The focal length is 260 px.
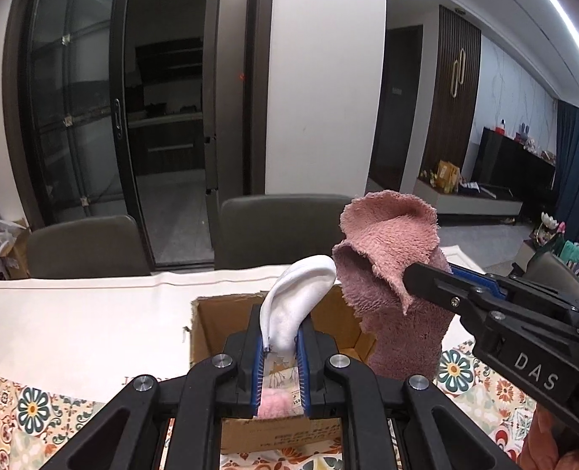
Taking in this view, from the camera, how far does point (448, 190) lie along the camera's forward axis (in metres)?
2.14

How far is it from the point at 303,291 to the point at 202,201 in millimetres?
2559

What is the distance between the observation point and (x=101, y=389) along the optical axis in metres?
0.27

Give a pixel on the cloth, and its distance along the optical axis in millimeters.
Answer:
[393,272], 131 millimeters

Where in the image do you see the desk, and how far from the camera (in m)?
(85, 322), 0.363 m

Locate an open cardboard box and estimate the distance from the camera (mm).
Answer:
(216, 331), 296 mm

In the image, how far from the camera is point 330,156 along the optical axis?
1.32m

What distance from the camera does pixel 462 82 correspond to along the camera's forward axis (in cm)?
182.7

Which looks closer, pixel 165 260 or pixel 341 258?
pixel 341 258

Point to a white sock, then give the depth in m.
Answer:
(298, 297), 0.099 m

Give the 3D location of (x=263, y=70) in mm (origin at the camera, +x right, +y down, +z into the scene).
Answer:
(-111, -756, 1007)

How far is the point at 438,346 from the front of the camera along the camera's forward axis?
133 mm

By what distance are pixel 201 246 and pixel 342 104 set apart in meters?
1.36

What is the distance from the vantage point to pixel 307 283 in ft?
0.35

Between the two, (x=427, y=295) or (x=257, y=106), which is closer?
(x=427, y=295)

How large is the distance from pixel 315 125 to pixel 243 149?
16.34 inches

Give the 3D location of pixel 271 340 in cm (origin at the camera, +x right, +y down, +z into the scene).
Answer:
(-0.6, 3.9, 9.0)

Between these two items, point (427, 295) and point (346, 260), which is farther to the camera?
point (346, 260)

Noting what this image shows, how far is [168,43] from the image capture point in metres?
2.20

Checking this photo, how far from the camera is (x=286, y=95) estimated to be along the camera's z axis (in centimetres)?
109.9

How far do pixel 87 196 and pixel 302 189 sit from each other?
1287mm
